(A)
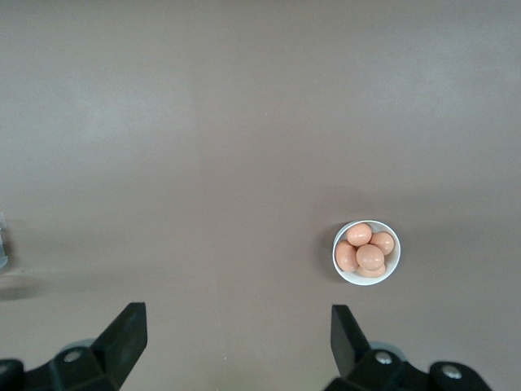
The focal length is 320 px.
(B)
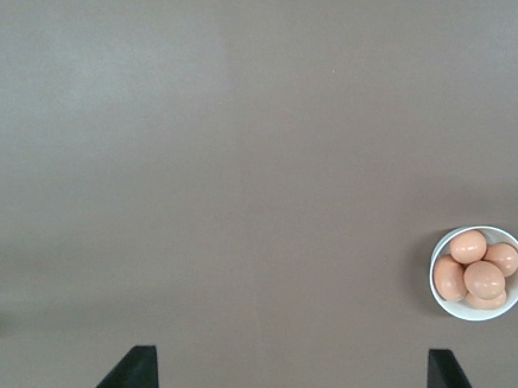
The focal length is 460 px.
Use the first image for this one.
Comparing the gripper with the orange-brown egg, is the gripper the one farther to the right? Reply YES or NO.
NO
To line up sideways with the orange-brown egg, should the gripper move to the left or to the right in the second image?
right
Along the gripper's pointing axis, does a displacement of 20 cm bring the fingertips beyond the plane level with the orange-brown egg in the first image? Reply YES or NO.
NO
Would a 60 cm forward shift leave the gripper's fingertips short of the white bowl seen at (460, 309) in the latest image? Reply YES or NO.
NO
